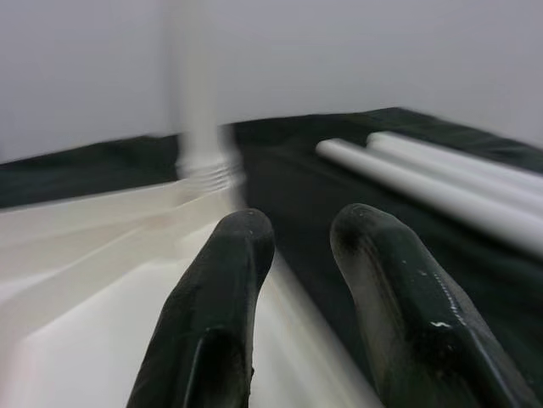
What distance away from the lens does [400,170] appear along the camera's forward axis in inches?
16.81

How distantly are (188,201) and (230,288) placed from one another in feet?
0.930

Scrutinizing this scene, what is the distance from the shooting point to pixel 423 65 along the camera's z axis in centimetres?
79.0

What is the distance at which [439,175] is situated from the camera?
1.443 feet

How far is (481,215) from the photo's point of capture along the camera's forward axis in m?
0.334

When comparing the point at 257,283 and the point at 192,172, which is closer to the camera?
the point at 257,283

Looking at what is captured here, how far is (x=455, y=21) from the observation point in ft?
2.546

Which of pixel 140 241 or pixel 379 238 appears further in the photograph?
pixel 140 241

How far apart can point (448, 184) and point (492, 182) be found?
64mm

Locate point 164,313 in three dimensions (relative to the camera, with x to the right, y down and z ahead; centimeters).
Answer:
(-2.0, 2.0, 6.2)

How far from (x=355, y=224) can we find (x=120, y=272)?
0.814ft

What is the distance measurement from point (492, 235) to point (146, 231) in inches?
12.70

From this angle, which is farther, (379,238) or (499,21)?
(499,21)

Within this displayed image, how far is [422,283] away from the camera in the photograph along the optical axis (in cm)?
6.2

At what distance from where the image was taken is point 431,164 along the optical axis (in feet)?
1.496

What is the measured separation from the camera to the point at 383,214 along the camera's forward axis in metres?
0.083

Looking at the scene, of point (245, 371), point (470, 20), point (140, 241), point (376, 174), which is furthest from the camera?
point (470, 20)

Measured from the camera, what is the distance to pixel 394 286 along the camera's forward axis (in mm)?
65

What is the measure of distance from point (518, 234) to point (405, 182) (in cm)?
13.1

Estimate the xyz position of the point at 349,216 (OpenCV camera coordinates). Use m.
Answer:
(0.019, 0.003, 0.089)

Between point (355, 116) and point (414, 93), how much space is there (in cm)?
17.0

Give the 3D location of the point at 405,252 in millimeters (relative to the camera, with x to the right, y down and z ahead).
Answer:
(26, 10, 68)

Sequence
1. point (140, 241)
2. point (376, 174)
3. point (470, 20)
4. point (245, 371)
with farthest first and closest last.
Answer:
point (470, 20) → point (376, 174) → point (140, 241) → point (245, 371)
